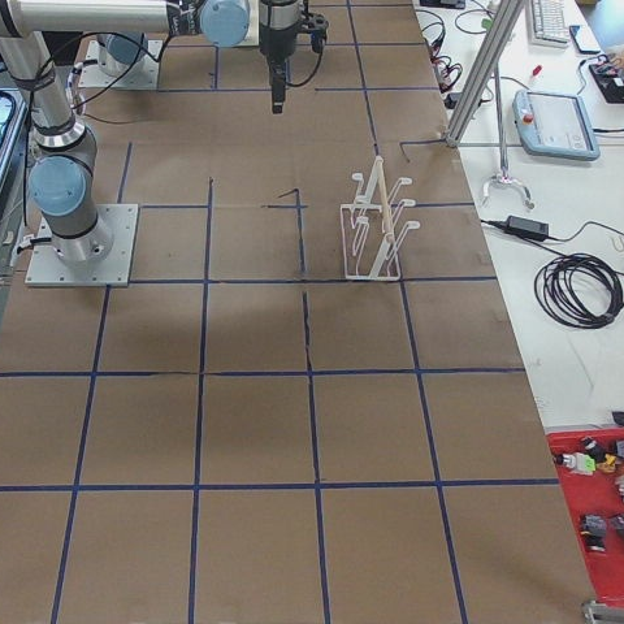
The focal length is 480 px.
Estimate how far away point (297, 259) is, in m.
1.210
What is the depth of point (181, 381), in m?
1.054
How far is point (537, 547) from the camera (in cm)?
88.4
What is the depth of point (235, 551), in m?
0.889
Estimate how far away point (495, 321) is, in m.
1.116
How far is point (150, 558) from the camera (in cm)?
88.6
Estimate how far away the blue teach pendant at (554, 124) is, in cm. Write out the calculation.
Edges: (518, 124), (590, 124)
Actual span: about 22.9 cm
Span in the image = 590 - 518 = 72 px
Depth = focal length * actual span / span in the image = 480 * 22.9 / 72 = 152.7 cm
